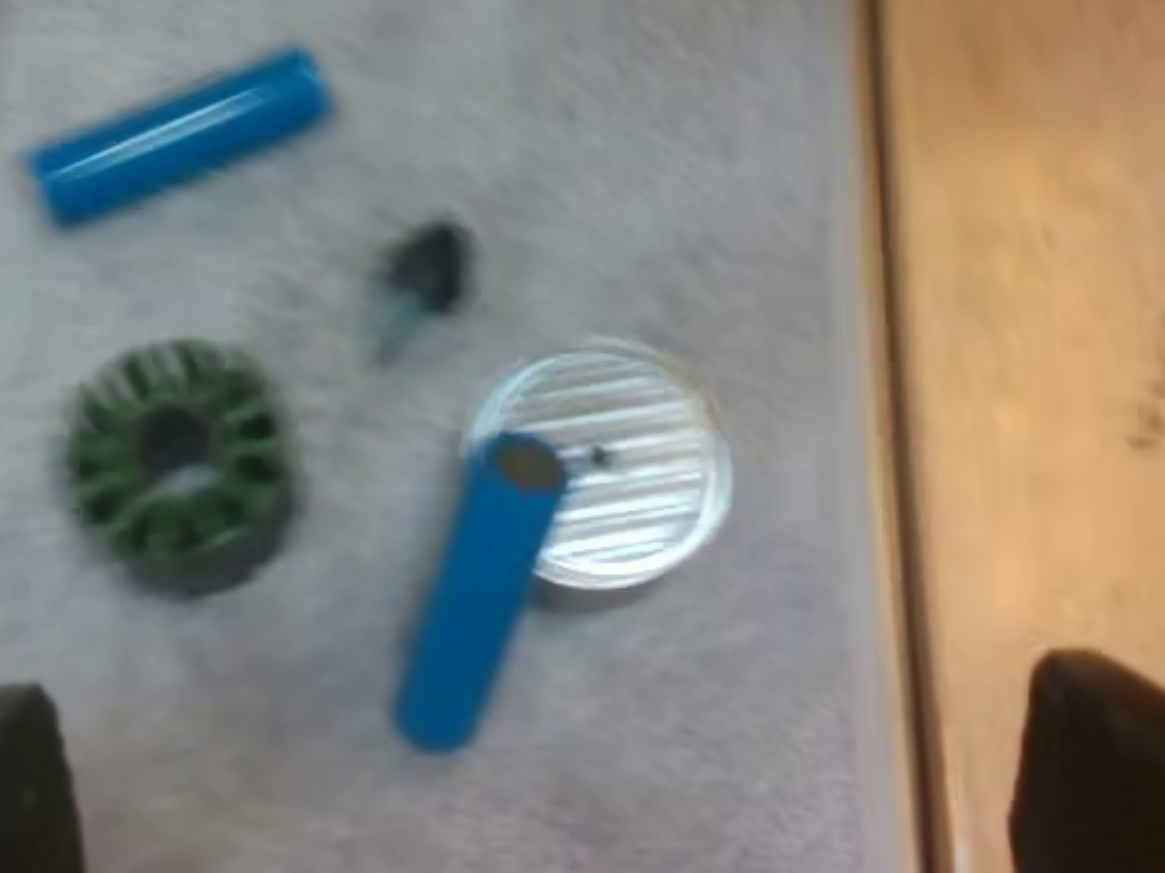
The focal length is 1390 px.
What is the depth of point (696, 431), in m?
0.265
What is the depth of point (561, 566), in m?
0.258
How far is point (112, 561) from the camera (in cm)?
27.6
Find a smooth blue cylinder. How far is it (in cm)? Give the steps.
Position in the image: (92, 172)
Opposite edges: (42, 192), (323, 78)
Size in pixels = sqrt((323 - 42)^2 + (192 - 78)^2) = 303 px
True size: about 6.5 cm
Distance = focal length * true size / size in pixels = 1390 * 6.5 / 303 = 29.8 cm
